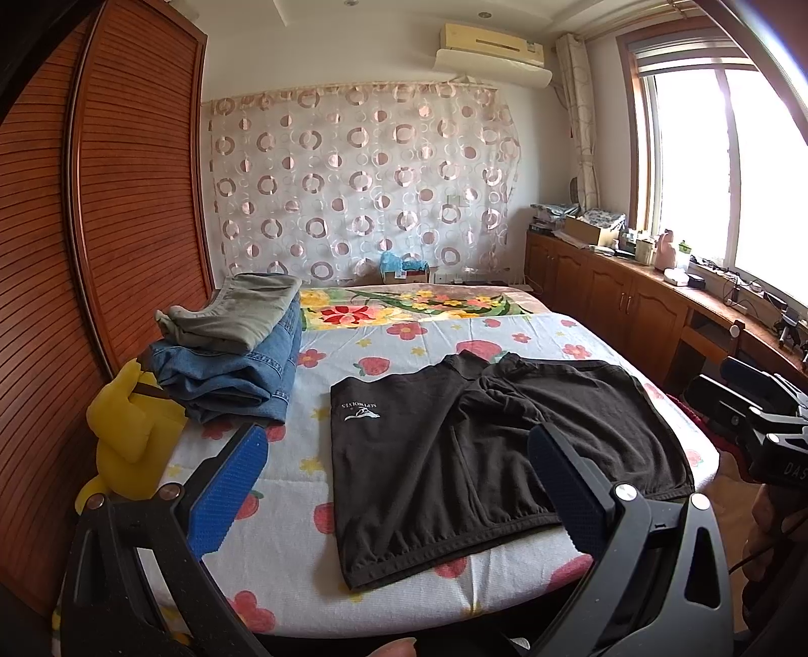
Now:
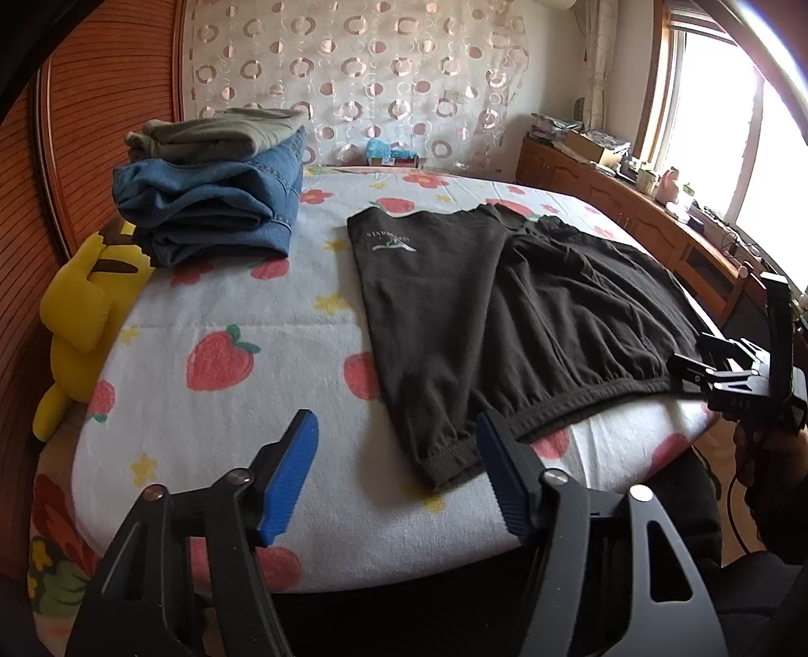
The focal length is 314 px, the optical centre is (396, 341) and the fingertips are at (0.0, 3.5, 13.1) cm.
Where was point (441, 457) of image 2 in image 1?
[359, 572]
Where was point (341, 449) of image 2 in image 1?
[306, 561]
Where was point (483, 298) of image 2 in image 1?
[417, 461]
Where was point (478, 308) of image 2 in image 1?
[411, 470]
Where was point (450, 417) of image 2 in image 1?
[372, 548]
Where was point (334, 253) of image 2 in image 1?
[318, 421]
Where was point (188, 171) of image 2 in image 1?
[206, 360]
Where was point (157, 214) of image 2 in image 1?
[187, 393]
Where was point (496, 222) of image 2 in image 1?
[455, 375]
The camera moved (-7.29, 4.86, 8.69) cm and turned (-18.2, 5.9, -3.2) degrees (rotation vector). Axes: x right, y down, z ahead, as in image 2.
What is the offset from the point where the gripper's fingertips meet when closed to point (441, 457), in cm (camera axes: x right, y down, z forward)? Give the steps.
Match in image 1: (359, 572)
Lens distortion: too large to triangulate
Depth ≈ 13.0 cm
Right of the camera ≈ 2.0 cm
Down from the camera ≈ 5.1 cm
Offset = (right, down, depth) - fingertips = (2.0, 5.1, 13.0) - (0.0, 3.5, 13.1) = (2.0, 1.6, -0.1) cm
Would the fingertips close on that exact spot? maybe
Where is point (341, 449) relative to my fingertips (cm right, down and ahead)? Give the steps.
Match in image 1: (306, 561)
Lens distortion: too large to triangulate
Depth ≈ 13.7 cm
Right of the camera ≈ -2.5 cm
Down from the camera ≈ 5.0 cm
Offset = (right, down, depth) - fingertips = (-2.5, 5.0, 13.7) - (0.0, 3.5, 13.1) = (-2.5, 1.5, 0.6) cm
Would the fingertips close on that exact spot? maybe
